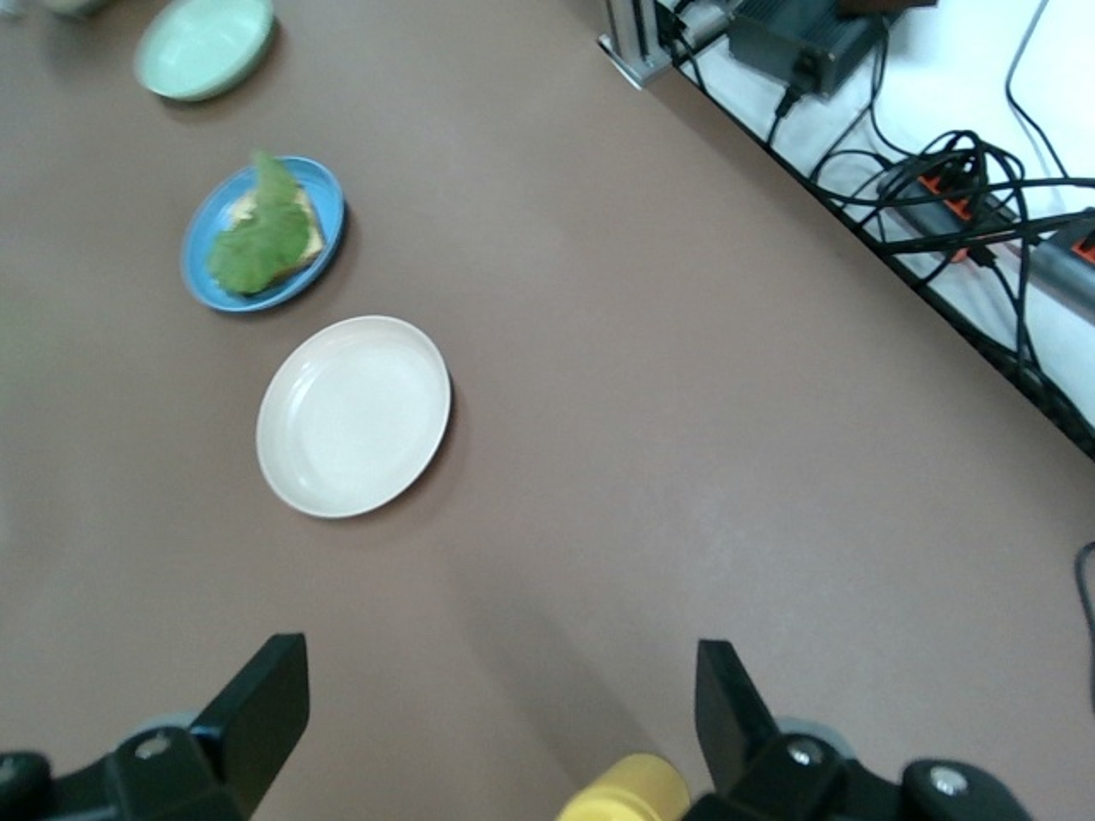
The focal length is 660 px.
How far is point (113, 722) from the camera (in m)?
0.59
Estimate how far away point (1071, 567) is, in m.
0.45
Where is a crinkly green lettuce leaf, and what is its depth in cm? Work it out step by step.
Location: (255, 248)
Opposite edges: (238, 293), (292, 174)
Size in the image = sqrt((292 - 238)^2 + (293 - 174)^2) = 131 px
Physical size: about 14.7 cm
Depth = focal length * physical size / size in the image = 660 * 14.7 / 131 = 74.1 cm
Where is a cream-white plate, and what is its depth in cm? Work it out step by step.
Location: (355, 416)
Opposite edges: (275, 494), (430, 339)
Size in the image = sqrt((430 - 275)^2 + (494 - 339)^2) = 219 px
Physical size: about 20.1 cm
Depth = focal length * physical size / size in the image = 660 * 20.1 / 219 = 60.6 cm
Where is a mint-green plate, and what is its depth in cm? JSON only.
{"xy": [206, 45], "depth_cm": 89.5}
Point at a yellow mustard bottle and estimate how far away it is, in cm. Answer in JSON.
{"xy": [623, 789], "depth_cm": 35.0}
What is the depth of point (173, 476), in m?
0.67
